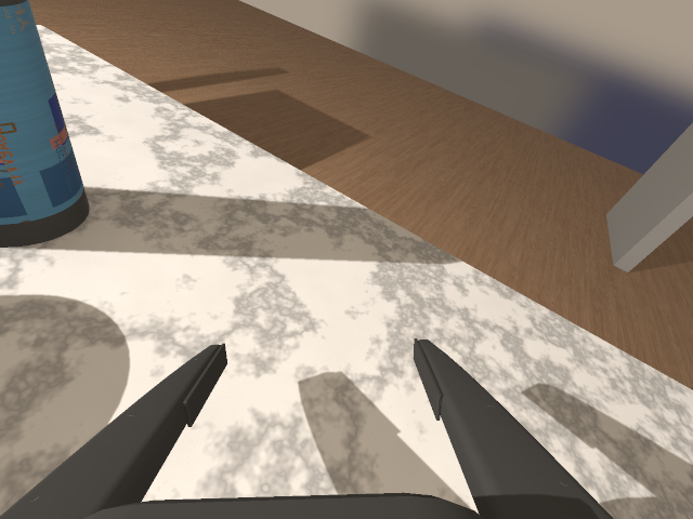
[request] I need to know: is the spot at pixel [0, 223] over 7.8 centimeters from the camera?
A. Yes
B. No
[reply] A. Yes
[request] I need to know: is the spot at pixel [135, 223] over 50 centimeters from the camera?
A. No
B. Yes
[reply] A. No
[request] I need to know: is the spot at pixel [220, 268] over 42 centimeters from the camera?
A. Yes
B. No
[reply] B. No
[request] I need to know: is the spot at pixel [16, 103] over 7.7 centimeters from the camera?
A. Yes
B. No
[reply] A. Yes
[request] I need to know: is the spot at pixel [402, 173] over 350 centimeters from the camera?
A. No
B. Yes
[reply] A. No
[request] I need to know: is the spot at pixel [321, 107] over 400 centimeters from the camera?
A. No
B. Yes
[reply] A. No
